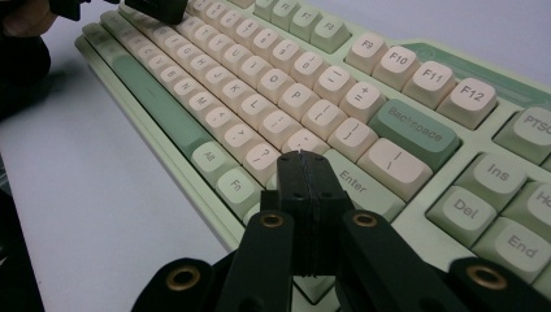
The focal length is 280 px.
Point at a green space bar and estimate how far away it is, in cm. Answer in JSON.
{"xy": [185, 130], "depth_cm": 15.9}
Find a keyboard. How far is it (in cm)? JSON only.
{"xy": [255, 82], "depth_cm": 16.9}
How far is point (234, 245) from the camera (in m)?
0.12
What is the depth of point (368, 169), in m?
0.13
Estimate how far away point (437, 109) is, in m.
0.13
